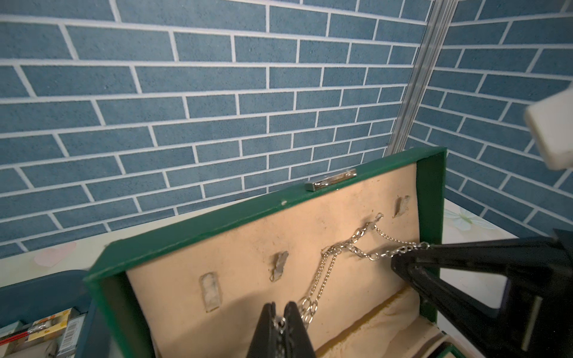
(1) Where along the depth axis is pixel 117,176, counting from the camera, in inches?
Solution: About 13.6 in from the camera.
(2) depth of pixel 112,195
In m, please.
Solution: Depth: 0.356 m.
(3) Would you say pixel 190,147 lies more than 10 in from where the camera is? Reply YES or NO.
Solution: YES
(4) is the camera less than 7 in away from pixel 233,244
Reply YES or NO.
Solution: YES
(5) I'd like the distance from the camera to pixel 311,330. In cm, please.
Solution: The depth is 13.2 cm.
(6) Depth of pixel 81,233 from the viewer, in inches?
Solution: About 14.2 in from the camera.
